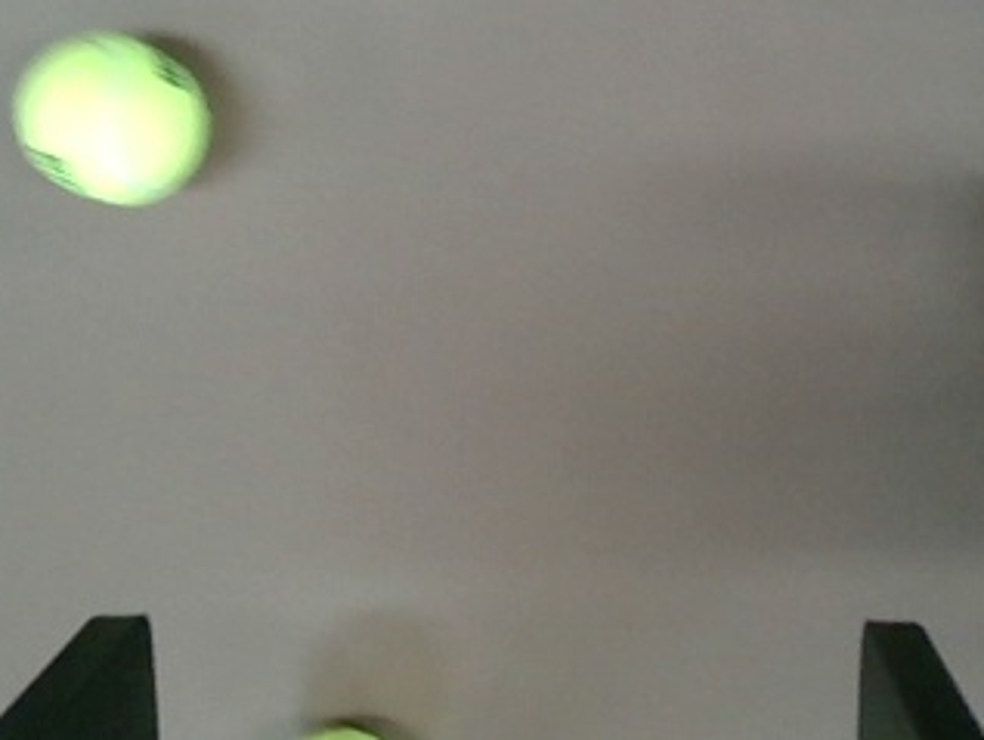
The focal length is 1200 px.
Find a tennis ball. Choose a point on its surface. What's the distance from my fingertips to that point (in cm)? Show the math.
Where the fingertips would meet: pixel (506, 690), depth ≈ 16.4 cm
Tennis ball: pixel (109, 113), depth ≈ 46.6 cm
Ahead = object depth − fingertip depth = 46.6 − 16.4 = 30.2 cm
Right of the fingertips ≈ -17.4 cm
Down from the fingertips ≈ -11.0 cm
Distance = √(ahead² + right² + down²) = √(30.2² + (-17.4)² + (-11.0)²) = 36.5 cm
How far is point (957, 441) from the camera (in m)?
0.569
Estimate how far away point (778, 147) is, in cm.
52.4
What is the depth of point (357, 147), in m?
0.524
